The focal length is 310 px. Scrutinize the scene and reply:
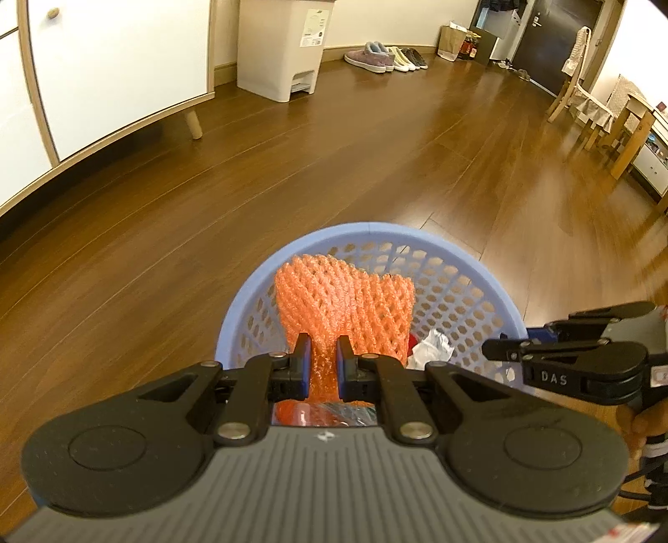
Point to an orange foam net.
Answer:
[346, 304]

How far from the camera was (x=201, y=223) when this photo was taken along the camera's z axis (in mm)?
524

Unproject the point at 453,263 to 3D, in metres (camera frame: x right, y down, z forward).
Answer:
(0.124, -0.002, 0.286)

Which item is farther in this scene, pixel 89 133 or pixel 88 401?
pixel 89 133

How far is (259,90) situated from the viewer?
2.889 feet

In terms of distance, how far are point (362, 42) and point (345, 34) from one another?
0.180 m

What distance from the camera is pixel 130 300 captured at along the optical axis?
40.8 centimetres

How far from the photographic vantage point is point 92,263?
16.92 inches

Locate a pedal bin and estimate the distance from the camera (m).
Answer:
(284, 45), 0.723 m

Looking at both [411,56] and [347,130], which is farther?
[411,56]

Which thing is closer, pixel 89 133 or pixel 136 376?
pixel 136 376

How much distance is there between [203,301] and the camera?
435 millimetres

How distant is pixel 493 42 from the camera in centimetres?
224.2

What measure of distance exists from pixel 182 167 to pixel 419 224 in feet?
1.710

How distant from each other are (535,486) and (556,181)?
4.459 ft

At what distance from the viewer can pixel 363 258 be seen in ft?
1.009

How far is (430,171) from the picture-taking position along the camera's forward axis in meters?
0.762

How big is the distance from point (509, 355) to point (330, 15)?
987 millimetres

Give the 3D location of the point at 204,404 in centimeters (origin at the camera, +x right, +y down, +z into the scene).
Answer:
(-3.3, 3.7, 7.4)
